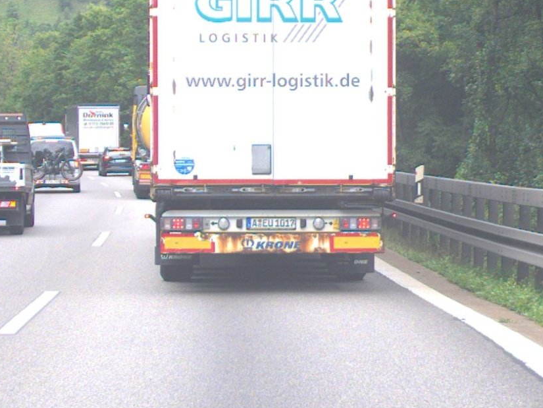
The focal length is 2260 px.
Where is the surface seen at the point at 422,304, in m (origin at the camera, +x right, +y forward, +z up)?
(1.46, 21.72, -0.96)

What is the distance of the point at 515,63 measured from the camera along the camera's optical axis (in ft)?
183

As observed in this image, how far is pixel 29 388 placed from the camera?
45.9ft

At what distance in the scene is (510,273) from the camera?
26.2 metres

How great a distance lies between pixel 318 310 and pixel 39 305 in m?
2.80

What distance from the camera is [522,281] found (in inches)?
922

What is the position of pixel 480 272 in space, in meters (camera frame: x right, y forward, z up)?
(2.39, 25.81, -0.78)

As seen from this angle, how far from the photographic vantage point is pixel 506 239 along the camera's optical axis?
990 inches

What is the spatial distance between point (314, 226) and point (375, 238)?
2.22 feet

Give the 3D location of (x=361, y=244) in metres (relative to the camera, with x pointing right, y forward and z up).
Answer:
(0.91, 22.95, -0.42)

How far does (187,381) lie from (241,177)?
27.4 ft

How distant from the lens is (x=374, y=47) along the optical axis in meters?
22.7

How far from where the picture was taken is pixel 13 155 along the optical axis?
129 feet

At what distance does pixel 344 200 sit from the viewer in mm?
23889

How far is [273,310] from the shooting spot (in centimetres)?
2067

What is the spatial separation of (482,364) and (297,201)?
11132 millimetres

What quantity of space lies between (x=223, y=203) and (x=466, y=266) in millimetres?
4770
